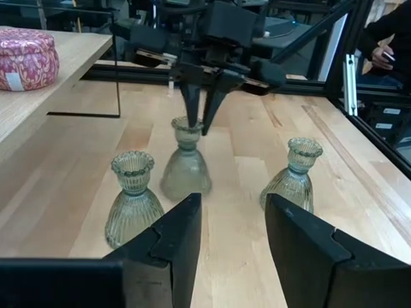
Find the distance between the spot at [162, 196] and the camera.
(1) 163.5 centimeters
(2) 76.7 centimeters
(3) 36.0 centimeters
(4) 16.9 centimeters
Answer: 3
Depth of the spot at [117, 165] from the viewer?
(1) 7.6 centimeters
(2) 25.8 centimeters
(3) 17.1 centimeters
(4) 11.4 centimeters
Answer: 2
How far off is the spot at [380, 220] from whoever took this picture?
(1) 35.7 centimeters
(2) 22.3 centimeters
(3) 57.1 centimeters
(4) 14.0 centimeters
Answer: 1
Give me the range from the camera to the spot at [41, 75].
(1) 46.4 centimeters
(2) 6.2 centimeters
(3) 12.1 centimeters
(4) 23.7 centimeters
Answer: 4
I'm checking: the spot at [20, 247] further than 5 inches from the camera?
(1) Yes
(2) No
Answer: 1
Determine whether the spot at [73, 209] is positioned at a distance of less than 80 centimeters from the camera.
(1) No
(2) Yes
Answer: 2
